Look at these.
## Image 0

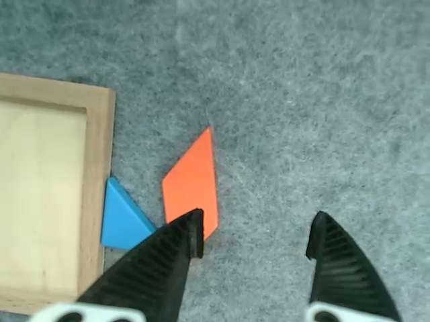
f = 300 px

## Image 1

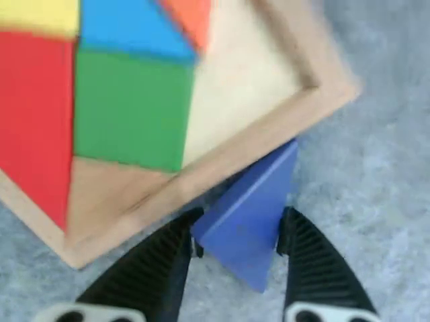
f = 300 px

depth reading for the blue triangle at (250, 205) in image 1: 0.099 metres
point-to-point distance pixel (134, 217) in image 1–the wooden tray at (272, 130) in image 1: 0.054 metres
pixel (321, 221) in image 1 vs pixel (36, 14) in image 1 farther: pixel (321, 221) in image 1
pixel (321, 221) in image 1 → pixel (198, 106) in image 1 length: 0.061 metres
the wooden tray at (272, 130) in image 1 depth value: 0.092 metres
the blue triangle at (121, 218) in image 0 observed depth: 0.150 metres
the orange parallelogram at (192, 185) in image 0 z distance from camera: 0.147 metres
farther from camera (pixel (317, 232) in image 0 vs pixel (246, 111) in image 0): pixel (246, 111) in image 0
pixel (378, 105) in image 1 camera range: 0.095 metres
